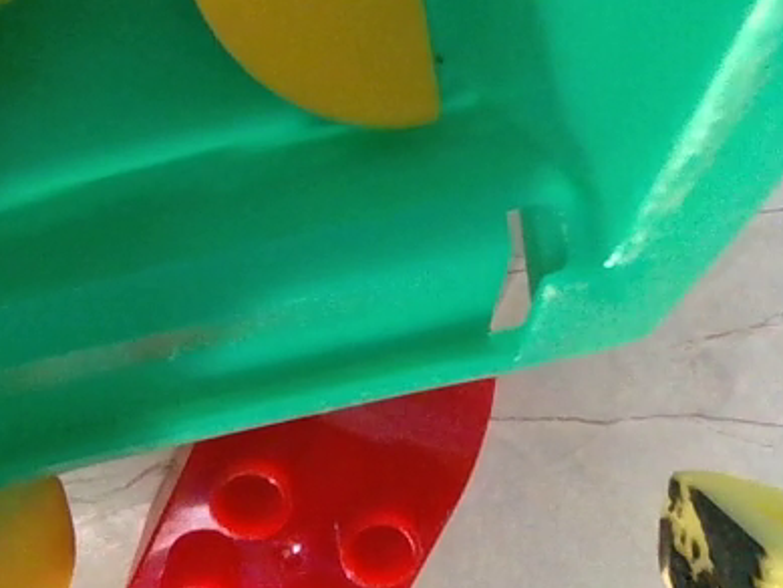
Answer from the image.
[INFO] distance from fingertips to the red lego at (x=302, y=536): 0.3 inches.
